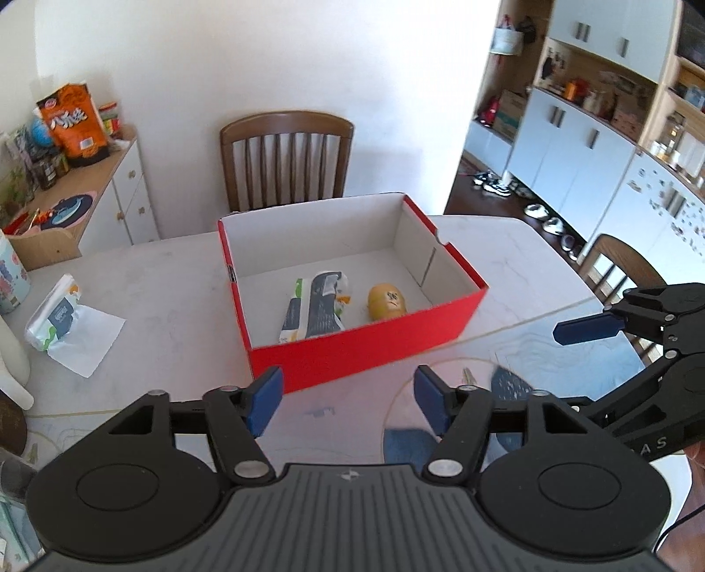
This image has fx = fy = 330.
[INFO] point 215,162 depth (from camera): 1.021 metres
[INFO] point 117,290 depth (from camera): 0.426 metres
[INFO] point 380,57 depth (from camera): 0.916 metres
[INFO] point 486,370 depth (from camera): 0.412 metres
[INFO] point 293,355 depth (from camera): 0.298 metres
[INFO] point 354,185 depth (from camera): 1.290 metres
